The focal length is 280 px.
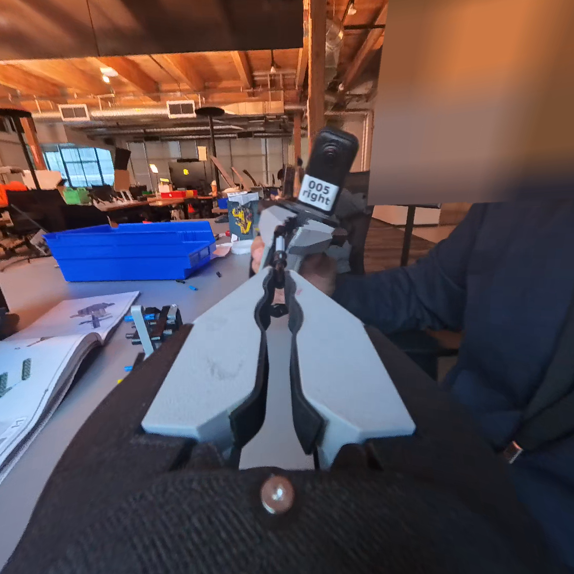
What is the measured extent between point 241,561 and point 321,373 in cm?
4.3

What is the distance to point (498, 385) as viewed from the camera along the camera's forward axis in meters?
0.262

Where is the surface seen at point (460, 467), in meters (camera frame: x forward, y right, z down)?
(0.057, 0.035, 0.037)

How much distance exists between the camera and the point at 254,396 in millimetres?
70

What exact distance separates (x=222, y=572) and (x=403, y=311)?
0.452m

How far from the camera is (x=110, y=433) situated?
6.1 centimetres

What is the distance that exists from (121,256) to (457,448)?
2.096 ft

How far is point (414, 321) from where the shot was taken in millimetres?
456

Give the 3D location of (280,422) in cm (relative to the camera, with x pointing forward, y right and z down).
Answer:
(22.0, -0.6, 10.9)

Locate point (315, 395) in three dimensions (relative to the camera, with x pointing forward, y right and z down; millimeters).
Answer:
(71, 7, 28)

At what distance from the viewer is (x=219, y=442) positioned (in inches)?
2.57

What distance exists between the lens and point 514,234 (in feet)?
0.929

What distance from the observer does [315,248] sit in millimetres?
222

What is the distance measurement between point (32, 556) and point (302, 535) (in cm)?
4.4

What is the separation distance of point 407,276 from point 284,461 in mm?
369

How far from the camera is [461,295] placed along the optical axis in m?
0.410

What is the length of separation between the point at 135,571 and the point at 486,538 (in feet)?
0.180

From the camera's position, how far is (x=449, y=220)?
478.0 cm
